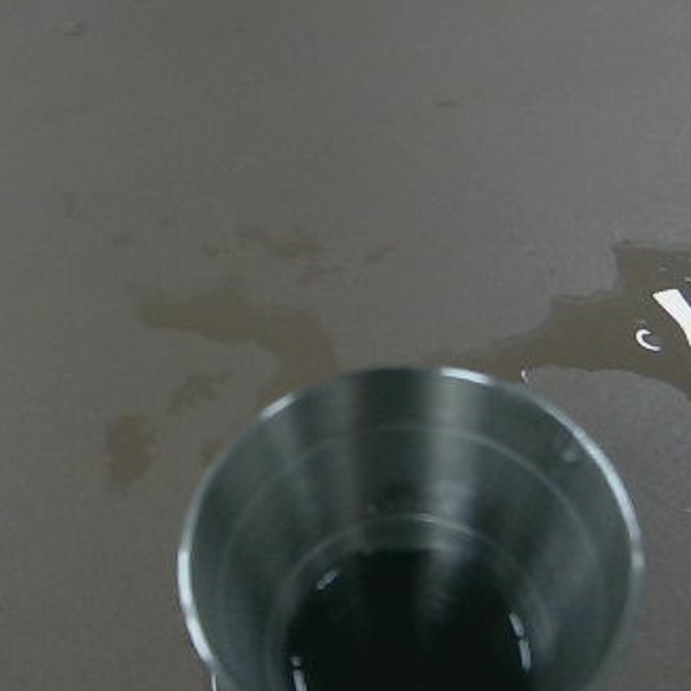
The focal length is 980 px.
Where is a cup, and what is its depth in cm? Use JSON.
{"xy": [408, 556], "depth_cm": 13.6}
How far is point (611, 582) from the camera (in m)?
0.107
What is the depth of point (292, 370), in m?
0.276
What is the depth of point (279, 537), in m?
0.124
